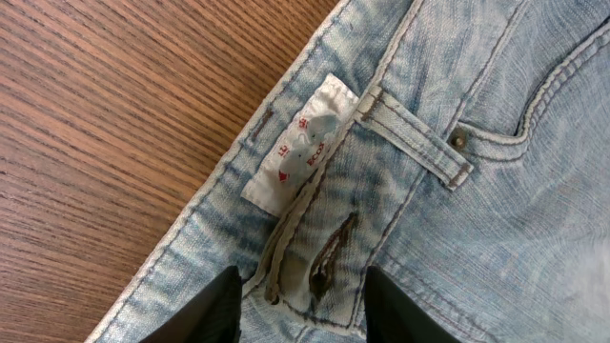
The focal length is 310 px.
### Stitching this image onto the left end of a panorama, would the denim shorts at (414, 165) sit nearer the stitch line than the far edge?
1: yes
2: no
1: yes

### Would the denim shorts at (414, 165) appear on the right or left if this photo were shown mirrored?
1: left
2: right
1: left

